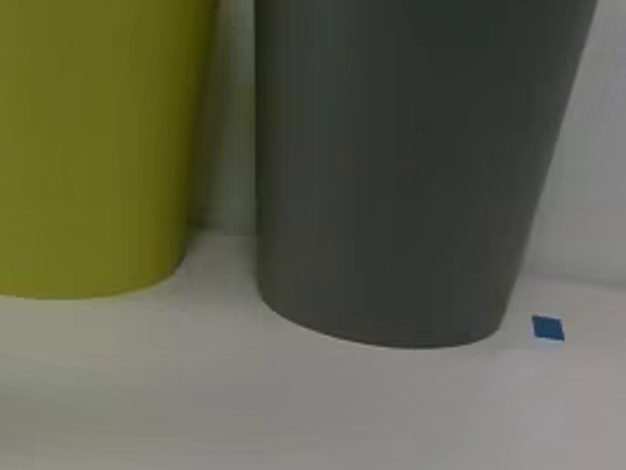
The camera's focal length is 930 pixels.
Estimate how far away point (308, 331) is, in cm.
53.4
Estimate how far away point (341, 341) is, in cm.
52.6
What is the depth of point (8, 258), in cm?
50.9
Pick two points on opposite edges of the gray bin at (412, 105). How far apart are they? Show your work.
Actual span ≈ 16.4 cm
Edges: (258, 105), (553, 145)
Span in the image = √((553 - 258)² + (145 - 105)²) = 298 px
